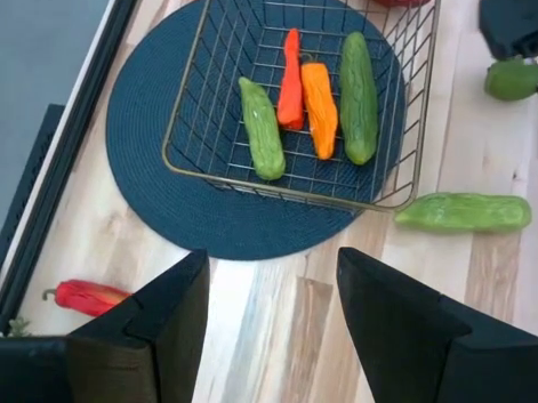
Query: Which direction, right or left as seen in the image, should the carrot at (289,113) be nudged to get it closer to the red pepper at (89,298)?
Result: left
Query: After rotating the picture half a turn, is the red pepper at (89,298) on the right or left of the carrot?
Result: right
